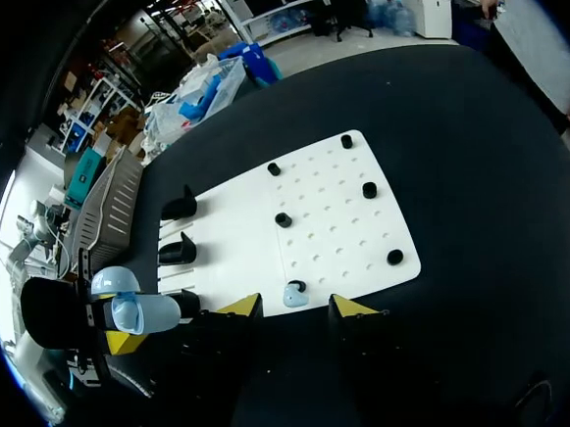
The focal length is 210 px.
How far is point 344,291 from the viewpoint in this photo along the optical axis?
149 mm

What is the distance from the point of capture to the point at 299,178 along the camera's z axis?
20.5 centimetres

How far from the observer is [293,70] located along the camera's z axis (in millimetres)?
1699

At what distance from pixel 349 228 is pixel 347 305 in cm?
7.3

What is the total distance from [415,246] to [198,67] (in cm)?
112.6

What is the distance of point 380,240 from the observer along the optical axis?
0.500ft

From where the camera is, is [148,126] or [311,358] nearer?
[311,358]

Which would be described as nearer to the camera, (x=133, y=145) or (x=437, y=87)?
(x=437, y=87)

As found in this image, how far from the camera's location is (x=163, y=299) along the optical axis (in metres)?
0.099

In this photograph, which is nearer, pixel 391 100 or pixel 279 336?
pixel 279 336

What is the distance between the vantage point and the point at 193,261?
22.1 centimetres

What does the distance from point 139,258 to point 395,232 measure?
14.83 inches

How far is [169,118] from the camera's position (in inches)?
31.38

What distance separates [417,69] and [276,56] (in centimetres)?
250.4

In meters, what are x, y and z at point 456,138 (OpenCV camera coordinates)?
(0.185, -0.084, 0.156)

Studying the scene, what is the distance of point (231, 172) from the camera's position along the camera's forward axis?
0.857 feet

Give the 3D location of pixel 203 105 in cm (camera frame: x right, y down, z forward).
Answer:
(-27.1, -35.6, 57.6)

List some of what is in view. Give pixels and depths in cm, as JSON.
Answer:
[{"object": "small pale blue earbud", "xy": [294, 294], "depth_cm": 13.2}]
